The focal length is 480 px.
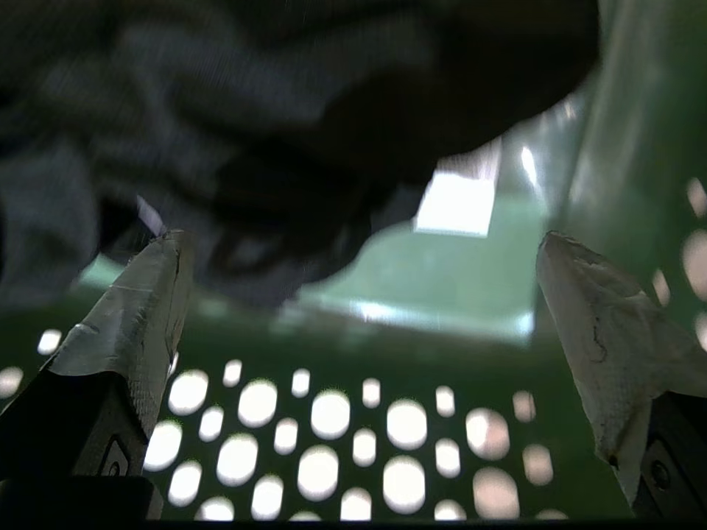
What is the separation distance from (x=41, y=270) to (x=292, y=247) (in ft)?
0.271

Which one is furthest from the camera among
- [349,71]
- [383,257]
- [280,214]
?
[383,257]

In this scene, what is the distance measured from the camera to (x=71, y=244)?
0.152 meters

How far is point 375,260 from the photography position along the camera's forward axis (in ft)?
0.758

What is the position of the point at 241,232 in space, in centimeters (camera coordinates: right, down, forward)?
(-3.6, -1.0, 15.0)

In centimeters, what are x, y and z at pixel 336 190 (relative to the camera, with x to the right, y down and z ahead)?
(-0.6, -2.3, 14.9)

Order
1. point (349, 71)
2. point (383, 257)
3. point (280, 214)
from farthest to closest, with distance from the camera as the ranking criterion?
point (383, 257) → point (280, 214) → point (349, 71)

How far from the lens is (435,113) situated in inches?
5.38

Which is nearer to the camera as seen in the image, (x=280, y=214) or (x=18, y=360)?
(x=280, y=214)

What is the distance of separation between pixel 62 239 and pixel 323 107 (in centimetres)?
9.5

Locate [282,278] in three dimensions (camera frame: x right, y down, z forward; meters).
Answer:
(-0.025, 0.005, 0.168)

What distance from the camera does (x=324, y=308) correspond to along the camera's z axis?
0.256 meters

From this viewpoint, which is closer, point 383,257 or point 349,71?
point 349,71

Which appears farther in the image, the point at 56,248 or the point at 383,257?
the point at 383,257

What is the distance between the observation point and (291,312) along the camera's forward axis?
255 mm

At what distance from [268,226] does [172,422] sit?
123 millimetres

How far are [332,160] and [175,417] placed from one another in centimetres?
15.0

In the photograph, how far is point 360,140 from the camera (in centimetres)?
13.7

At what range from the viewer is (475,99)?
13.7 cm

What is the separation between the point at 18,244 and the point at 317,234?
0.307 feet

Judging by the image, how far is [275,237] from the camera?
0.505ft

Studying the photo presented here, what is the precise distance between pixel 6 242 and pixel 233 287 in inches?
2.80

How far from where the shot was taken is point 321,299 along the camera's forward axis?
253mm
